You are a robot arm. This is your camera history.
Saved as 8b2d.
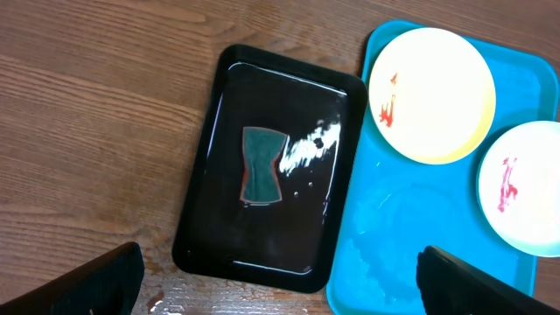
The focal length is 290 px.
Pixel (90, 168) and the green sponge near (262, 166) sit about 209 mm from each other.
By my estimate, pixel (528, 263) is 410 mm from the camera.
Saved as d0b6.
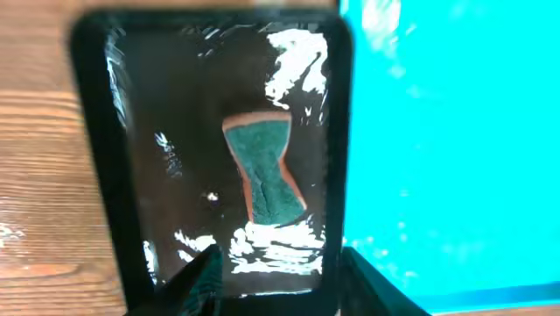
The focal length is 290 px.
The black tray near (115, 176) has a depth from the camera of 237 mm.
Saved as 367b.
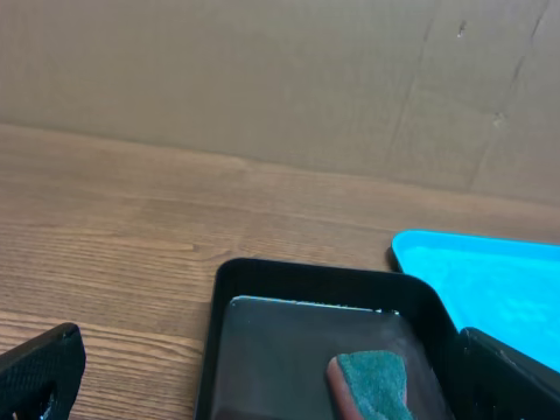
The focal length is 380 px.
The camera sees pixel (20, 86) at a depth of 568 mm.
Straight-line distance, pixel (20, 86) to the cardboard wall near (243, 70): 347 mm.
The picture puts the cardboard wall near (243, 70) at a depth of 550 mm.
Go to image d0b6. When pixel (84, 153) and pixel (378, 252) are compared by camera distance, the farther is pixel (378, 252).
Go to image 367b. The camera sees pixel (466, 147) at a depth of 598 mm.
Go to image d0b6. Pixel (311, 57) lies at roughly 227 mm from the camera.
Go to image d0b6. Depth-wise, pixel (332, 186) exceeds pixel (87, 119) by 63 mm.
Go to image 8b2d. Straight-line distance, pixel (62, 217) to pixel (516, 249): 618 mm.
